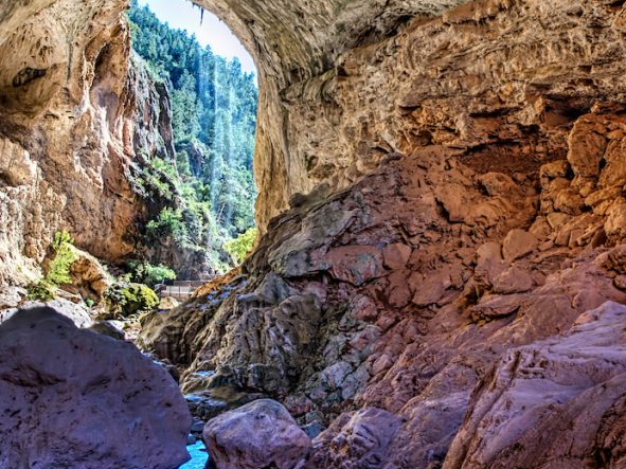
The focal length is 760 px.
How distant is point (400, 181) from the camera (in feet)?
44.9

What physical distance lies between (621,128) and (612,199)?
3.81 ft

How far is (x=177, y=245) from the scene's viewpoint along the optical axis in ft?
113

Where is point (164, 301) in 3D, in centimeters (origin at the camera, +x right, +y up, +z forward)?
(-578, -260, 2984)

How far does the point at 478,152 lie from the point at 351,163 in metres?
2.83

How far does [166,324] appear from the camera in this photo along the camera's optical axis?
16.6 m

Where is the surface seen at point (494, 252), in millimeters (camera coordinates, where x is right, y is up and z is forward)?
(2912, -288, 12061)

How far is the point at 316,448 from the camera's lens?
8941 mm

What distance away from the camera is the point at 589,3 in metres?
10.2

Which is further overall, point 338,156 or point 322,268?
point 338,156

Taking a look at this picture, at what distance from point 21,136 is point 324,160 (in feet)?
53.4

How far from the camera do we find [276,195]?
19.0 m

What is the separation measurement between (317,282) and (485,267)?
310 cm

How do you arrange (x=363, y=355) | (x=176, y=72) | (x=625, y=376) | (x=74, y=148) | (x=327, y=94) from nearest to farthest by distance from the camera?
1. (x=625, y=376)
2. (x=363, y=355)
3. (x=327, y=94)
4. (x=74, y=148)
5. (x=176, y=72)

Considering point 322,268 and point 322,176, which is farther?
point 322,176

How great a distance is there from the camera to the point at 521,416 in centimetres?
493

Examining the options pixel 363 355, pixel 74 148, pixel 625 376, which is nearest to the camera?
pixel 625 376

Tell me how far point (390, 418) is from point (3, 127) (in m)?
23.0

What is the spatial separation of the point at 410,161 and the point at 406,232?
4.60 ft

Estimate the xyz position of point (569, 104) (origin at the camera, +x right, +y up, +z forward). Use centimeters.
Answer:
(422, 214, 1225)

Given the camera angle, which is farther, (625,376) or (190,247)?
(190,247)

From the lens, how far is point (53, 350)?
294 inches

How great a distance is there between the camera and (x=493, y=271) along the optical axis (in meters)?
11.6
